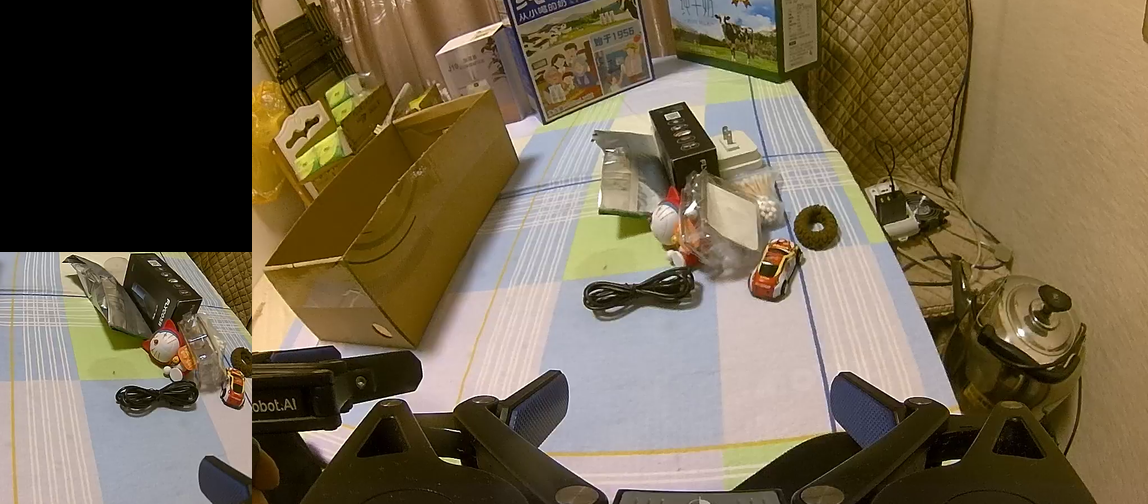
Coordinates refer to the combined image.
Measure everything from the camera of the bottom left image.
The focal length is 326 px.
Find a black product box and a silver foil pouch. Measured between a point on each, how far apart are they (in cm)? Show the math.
Black product box: pixel (161, 290), depth ≈ 41.2 cm
Silver foil pouch: pixel (111, 295), depth ≈ 41.4 cm
Gap in the image plane ≈ 6.7 cm
Depth gap = 41.4 − 41.2 = 0.2 cm
Total distance = √(gap in the image plane² + depth gap²) = √(6.7² + 0.2²) = 6.7 cm
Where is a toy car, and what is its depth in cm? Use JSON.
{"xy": [233, 387], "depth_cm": 38.6}
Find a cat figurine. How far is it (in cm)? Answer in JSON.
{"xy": [165, 350], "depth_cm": 38.7}
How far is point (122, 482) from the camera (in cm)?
29.1
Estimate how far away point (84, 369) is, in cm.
38.4
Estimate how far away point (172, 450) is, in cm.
32.5
